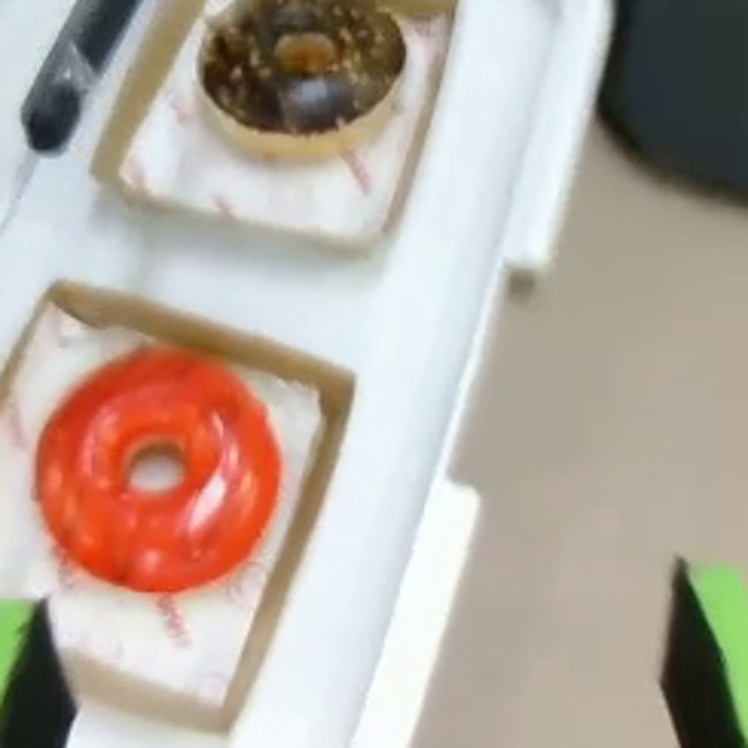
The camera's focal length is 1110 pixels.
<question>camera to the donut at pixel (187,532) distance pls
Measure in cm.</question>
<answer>37.9 centimetres.</answer>
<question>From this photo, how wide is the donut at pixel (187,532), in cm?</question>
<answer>My estimate is 8.9 centimetres.</answer>
